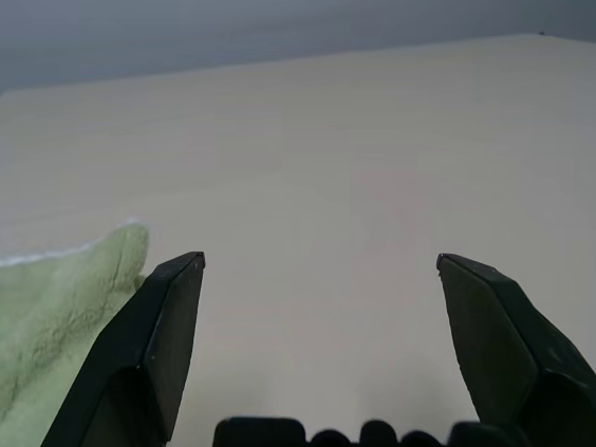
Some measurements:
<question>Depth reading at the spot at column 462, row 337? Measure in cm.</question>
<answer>11 centimeters</answer>
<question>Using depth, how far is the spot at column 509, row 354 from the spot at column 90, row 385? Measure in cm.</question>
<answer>8 centimeters</answer>
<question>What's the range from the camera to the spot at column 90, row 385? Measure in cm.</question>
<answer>7 centimeters</answer>
